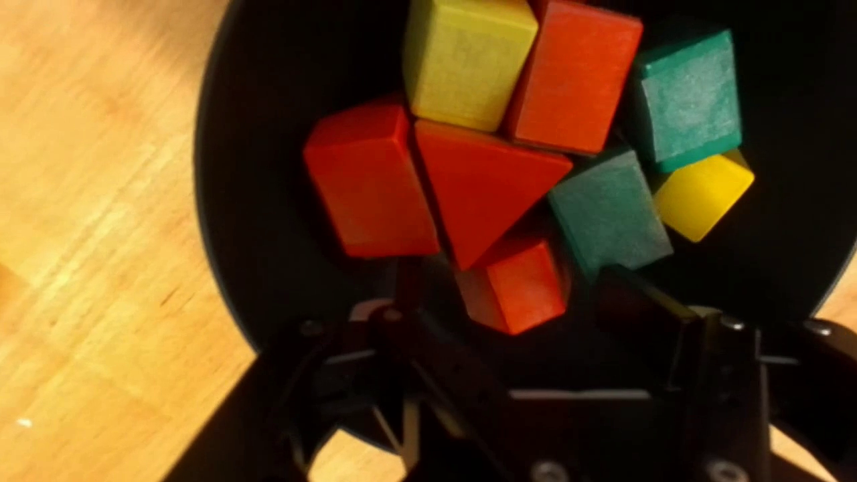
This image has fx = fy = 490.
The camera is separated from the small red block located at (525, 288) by 15.1 centimetres.
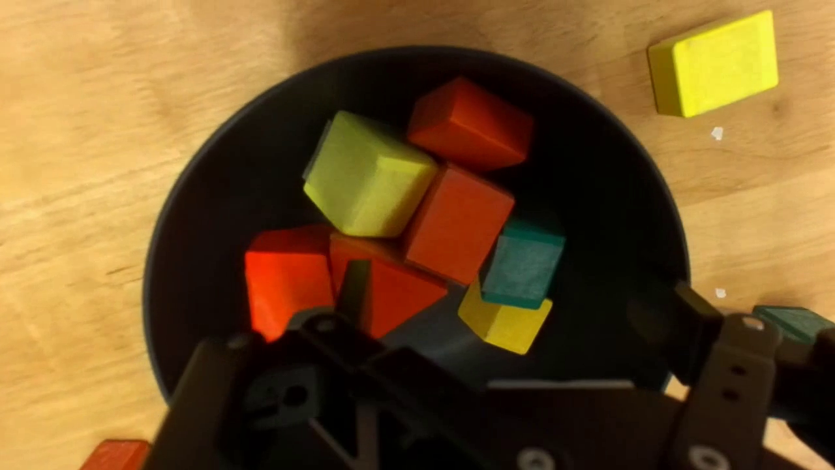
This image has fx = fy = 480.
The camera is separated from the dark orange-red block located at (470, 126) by 14.7 centimetres.
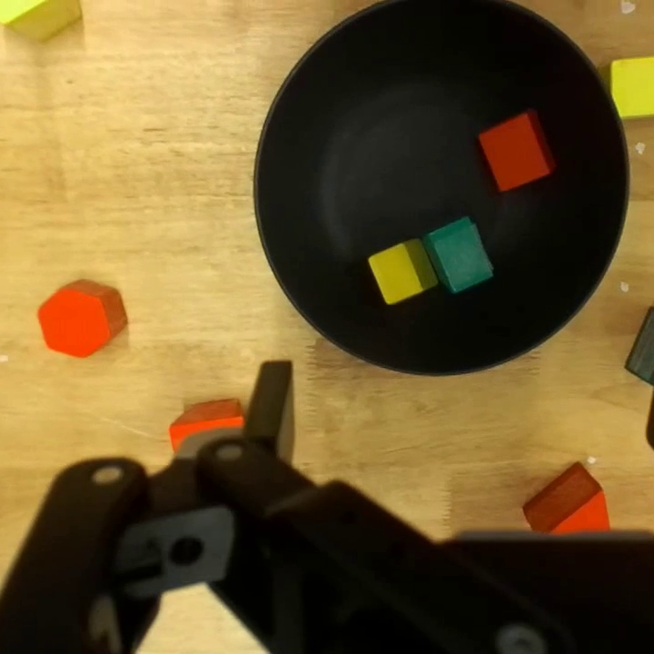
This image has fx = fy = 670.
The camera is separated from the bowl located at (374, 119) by 35.3 centimetres.
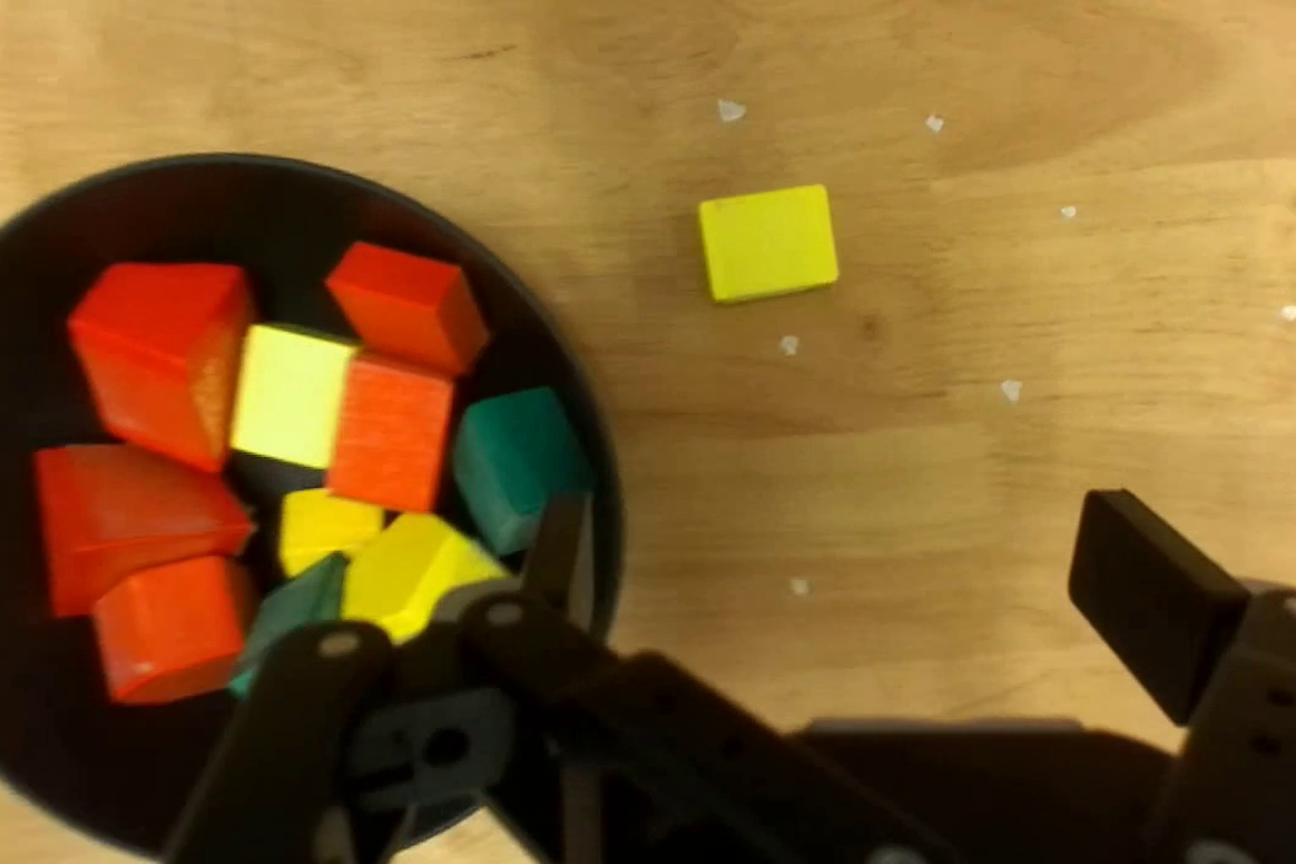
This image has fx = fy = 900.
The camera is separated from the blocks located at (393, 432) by 23.1 centimetres.
